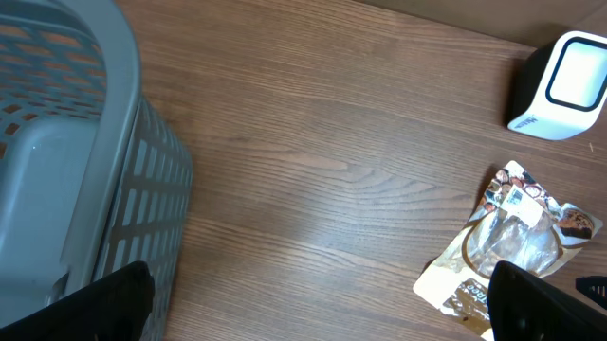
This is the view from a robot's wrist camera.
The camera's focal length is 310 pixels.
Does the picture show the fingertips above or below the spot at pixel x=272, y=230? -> below
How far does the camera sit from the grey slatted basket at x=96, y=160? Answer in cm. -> 15.5
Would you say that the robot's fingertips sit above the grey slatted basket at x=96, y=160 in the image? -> no
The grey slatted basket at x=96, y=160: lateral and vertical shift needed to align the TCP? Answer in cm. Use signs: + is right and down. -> [-10.5, -0.9]
